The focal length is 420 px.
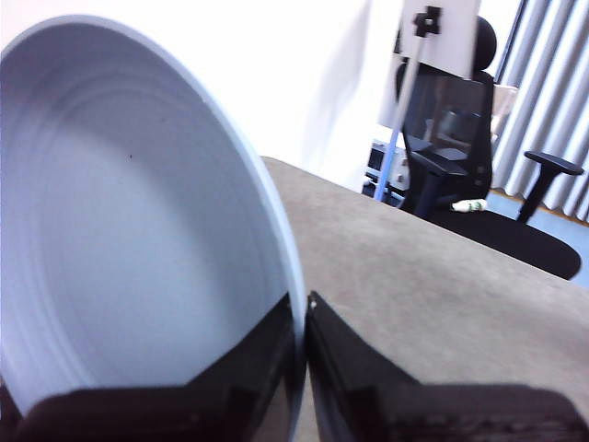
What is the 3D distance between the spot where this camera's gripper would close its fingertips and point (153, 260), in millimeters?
70

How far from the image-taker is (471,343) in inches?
20.41

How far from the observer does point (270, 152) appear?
103.9 cm

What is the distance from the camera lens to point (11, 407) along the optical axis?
0.187 meters

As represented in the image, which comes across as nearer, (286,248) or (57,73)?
(286,248)

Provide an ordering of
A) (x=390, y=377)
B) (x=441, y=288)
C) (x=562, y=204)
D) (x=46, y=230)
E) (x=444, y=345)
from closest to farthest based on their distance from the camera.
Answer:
(x=390, y=377), (x=46, y=230), (x=444, y=345), (x=441, y=288), (x=562, y=204)

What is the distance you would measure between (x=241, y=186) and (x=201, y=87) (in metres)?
0.035

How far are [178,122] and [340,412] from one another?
0.360ft

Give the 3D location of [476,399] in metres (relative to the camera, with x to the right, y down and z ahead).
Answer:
(0.023, 0.023, 0.055)

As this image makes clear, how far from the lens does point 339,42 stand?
3.694ft

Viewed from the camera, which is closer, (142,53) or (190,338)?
(142,53)

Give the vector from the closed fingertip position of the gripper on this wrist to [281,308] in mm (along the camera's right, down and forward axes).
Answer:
(-6, -3, -16)

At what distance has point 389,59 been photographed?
1.431 m

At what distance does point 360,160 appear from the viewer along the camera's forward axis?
1538 mm

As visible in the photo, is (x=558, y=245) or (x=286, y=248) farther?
(x=558, y=245)

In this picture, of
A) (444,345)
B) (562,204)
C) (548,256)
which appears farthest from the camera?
(562,204)

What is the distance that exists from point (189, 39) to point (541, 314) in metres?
0.708

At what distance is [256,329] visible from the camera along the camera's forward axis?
10.4cm

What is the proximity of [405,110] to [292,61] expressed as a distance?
347 millimetres

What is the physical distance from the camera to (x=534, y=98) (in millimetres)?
3019

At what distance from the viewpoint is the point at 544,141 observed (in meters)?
3.082

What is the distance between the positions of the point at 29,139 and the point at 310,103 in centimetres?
98.9

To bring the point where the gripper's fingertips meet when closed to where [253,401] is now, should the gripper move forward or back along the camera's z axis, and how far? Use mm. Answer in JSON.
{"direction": "back", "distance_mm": 62}

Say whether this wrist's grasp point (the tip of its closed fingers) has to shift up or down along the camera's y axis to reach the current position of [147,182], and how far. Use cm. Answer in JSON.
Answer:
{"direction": "up", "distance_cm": 4.2}

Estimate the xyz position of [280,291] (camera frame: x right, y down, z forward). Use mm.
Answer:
(-7, 24, 140)

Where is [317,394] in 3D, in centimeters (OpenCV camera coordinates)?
(0.4, 4.5, 10.9)

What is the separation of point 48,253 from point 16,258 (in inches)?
0.67
